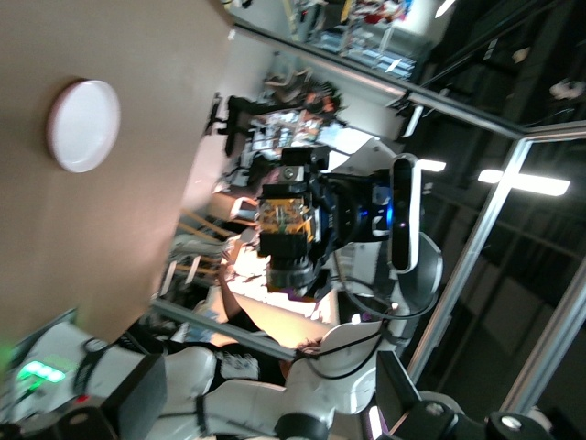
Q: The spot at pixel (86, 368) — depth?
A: 78.2 cm.
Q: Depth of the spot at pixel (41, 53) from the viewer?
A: About 56.6 cm.
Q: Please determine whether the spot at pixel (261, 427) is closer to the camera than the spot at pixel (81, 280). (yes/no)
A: Yes.
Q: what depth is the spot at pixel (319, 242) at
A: It's 33.6 cm away.
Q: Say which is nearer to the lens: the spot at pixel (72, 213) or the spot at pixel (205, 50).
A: The spot at pixel (72, 213), I think.
